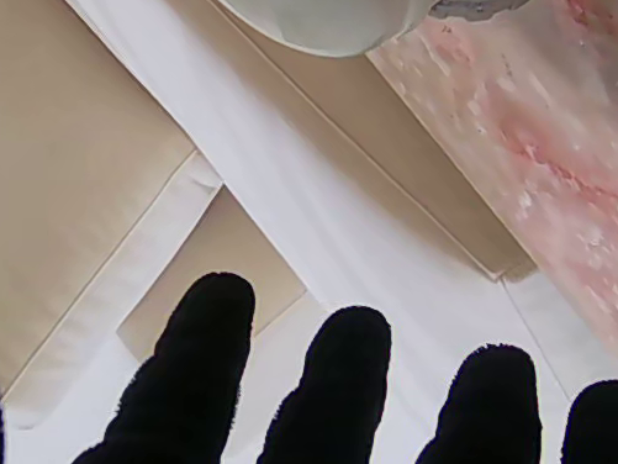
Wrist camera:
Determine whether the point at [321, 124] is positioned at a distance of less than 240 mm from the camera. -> no
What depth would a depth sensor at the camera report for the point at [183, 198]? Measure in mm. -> 454
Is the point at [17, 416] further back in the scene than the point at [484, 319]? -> no
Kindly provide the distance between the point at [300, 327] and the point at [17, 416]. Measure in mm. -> 196
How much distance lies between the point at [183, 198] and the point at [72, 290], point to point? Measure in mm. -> 97
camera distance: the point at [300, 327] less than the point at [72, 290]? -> no
